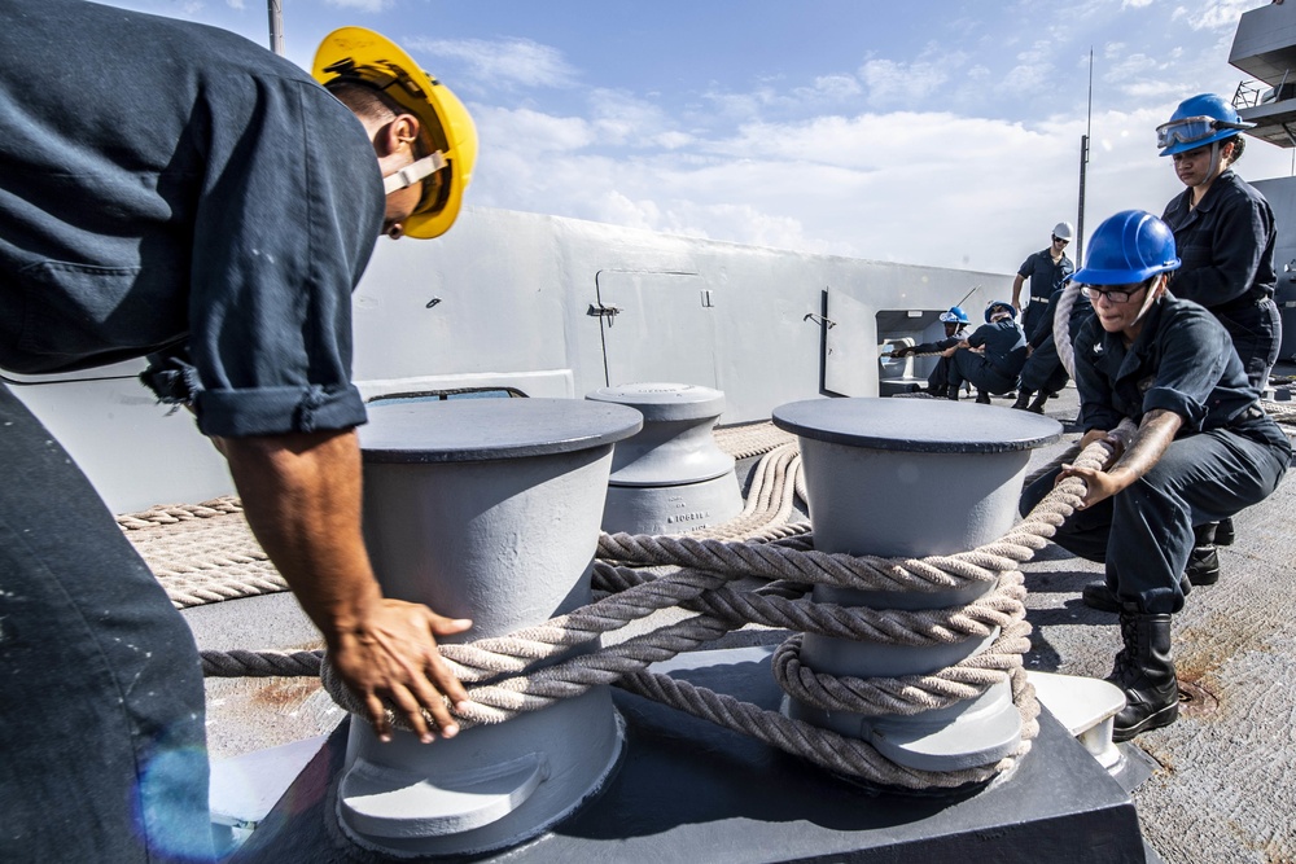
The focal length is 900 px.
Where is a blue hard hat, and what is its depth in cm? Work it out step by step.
Pixel: (1128, 250)
Edge pixels: (1072, 276), (1172, 233)
Size in pixels = √((1172 − 1072)² + (276 − 233)²) = 109 px
Real size ≈ 24.1 cm
Distance = focal length × real size / size in pixels = 900 × 24.1 / 109 = 199.0 cm
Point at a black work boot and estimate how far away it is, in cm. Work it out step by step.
Pixel: (1145, 674)
Edge pixels: (1143, 613), (1145, 731)
Size in pixels = √((1145 − 1143)² + (731 − 613)²) = 118 px
Real size ≈ 23.3 cm
Distance = focal length × real size / size in pixels = 900 × 23.3 / 118 = 177.7 cm
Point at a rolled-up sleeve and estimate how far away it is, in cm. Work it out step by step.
Pixel: (279, 259)
Edge pixels: (268, 433), (292, 80)
Size in pixels = √((292 − 268)² + (433 − 80)²) = 354 px
Real size ≈ 35.2 cm
Distance = focal length × real size / size in pixels = 900 × 35.2 / 354 = 89.5 cm
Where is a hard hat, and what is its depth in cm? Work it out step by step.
Pixel: (420, 102)
Edge pixels: (350, 27), (462, 204)
Size in pixels = √((462 − 350)² + (204 − 27)²) = 209 px
Real size ≈ 28.1 cm
Distance = focal length × real size / size in pixels = 900 × 28.1 / 209 = 121.0 cm
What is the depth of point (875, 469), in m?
1.178
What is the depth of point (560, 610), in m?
1.189
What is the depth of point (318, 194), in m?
0.912
